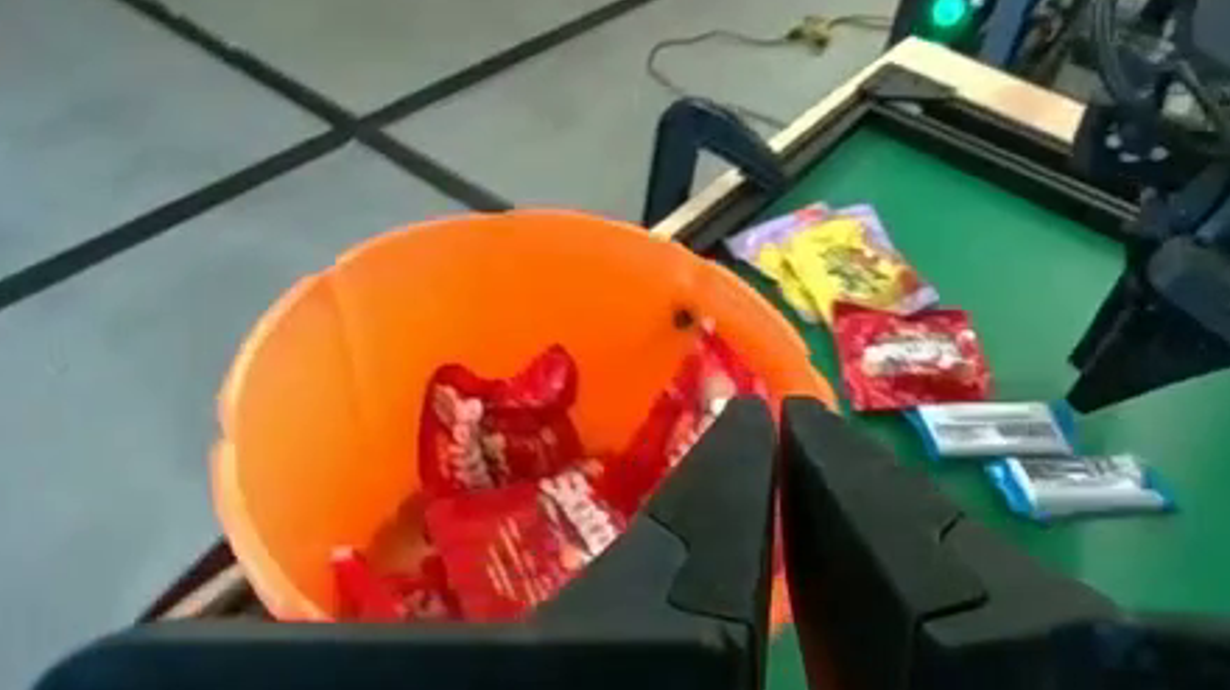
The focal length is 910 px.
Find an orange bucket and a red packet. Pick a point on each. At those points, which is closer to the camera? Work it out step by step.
Orange bucket: at (473, 289), depth ≈ 32.8 cm
Red packet: at (912, 358), depth ≈ 47.6 cm
Depths: 32.8 < 47.6
Closer to the camera: orange bucket
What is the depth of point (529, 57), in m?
2.467
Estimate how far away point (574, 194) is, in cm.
201.9
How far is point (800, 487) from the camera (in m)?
0.086
